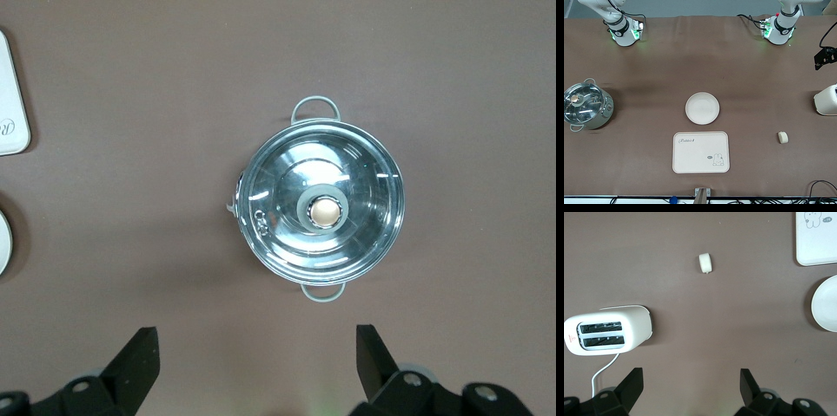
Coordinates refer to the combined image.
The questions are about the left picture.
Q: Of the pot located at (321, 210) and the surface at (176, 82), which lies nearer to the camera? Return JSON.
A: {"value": "pot located at (321, 210)"}
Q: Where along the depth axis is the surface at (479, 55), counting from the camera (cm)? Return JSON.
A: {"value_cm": 57.6}
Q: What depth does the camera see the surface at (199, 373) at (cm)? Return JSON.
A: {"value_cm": 67.5}
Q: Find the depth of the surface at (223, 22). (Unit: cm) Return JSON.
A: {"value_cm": 56.9}
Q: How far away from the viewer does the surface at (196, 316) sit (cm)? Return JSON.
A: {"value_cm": 65.6}
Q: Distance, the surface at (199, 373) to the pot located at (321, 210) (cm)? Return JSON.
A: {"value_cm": 46.2}
